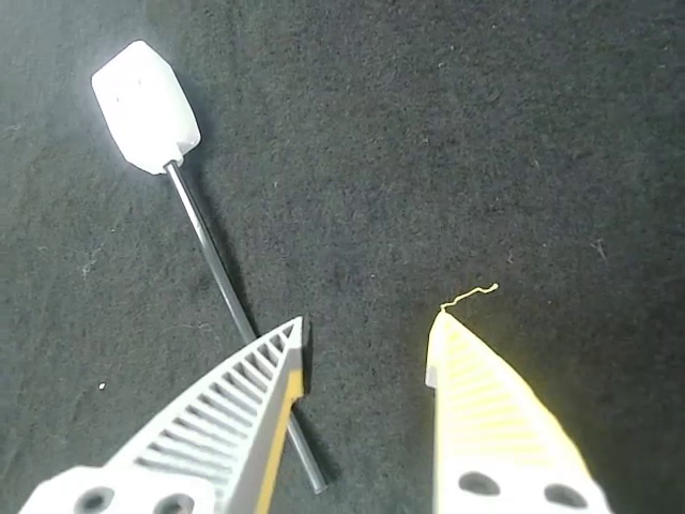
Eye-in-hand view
What's the z-distance of the point at column 398, row 36 from the camera, in millimetres? Digits only.

184

What's the z-distance of the lone white socket at column 145, row 102 from the camera, in millimetres? Digits only.

194

What's the z-distance of the point at column 131, row 407 from the camera, in millimetres? Digits only.

183

What's the z-distance of the point at column 66, row 296 from the camera, in millimetres? Digits only.

208

What's the z-distance of the point at column 268, row 57 from the camera, in millimetres? Digits only.

204

What's the z-distance of the point at column 522, row 341 from the camera, in millimetres? Digits only.

142

Note to self: check how much farther the point at column 138, row 330 is from the camera than the point at column 643, row 40. Measure in millimetres. Digits only.

37

